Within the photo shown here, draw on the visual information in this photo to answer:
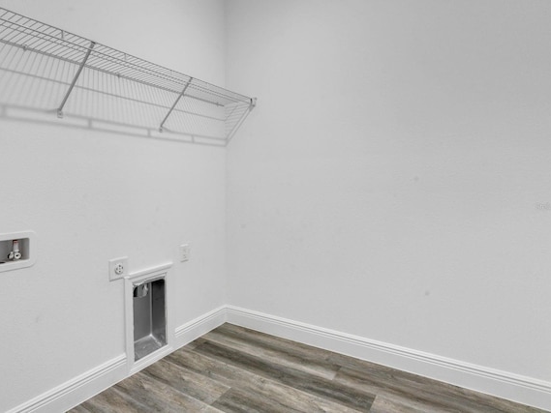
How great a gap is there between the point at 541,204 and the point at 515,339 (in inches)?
27.5

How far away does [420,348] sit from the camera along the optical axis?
1994 millimetres

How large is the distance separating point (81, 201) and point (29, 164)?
0.95 feet

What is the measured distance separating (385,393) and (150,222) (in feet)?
5.39

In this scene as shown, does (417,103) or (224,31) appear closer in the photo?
(417,103)

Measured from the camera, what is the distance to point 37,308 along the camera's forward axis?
1.49 metres

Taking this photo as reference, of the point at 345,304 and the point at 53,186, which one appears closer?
the point at 53,186

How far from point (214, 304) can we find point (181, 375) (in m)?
0.70

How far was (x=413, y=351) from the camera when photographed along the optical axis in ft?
6.58

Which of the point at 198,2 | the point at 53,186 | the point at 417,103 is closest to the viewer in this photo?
the point at 53,186

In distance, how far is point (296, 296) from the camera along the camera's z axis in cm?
239

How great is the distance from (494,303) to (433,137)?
94cm

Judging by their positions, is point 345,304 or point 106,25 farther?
point 345,304

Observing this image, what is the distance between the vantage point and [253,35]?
8.13ft

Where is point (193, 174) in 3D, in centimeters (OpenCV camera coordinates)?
(-58, -23, 234)

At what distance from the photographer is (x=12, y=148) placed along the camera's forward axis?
54.4 inches

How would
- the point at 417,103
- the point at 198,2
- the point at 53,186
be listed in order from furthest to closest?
the point at 198,2 > the point at 417,103 > the point at 53,186

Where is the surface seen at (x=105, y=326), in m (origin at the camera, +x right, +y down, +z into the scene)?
(-0.93, 0.65, 1.79)

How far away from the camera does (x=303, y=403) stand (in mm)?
1719

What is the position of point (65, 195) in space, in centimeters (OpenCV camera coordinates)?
(-102, -5, 158)

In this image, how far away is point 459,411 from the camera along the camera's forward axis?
169cm

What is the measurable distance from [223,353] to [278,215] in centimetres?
101

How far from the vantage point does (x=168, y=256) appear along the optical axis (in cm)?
216
